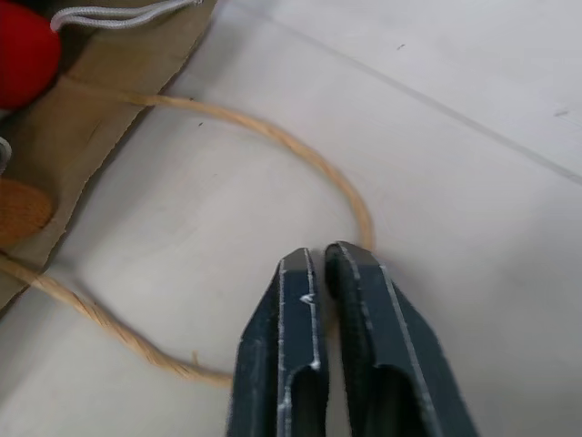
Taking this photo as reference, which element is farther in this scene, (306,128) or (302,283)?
(306,128)

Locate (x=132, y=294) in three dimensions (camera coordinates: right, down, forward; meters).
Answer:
(-0.046, 0.023, 0.107)

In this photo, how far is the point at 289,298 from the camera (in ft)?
0.231

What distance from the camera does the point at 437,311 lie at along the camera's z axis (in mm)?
92

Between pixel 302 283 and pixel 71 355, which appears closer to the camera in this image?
pixel 302 283

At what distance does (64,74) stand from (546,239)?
6.94 inches

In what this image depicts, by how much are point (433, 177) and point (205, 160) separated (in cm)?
7.3

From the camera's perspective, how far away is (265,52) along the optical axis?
13.4 centimetres

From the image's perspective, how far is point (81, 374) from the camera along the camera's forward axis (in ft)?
0.331

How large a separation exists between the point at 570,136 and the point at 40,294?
0.555 ft

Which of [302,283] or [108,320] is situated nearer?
[302,283]

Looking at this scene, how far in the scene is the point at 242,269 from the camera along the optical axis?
10.5cm

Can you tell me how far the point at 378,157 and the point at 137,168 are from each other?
8.1 cm

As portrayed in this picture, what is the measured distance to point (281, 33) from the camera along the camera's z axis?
0.451 ft

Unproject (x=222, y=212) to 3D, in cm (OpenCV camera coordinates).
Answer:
(-2.0, -0.2, 11.3)

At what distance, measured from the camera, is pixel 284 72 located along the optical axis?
12.9 centimetres

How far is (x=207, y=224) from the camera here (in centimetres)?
11.3

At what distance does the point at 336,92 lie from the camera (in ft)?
0.403

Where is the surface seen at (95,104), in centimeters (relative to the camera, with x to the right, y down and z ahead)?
(-7.2, -4.3, 13.3)

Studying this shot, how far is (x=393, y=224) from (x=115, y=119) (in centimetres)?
10.4

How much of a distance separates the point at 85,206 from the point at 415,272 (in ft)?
0.349
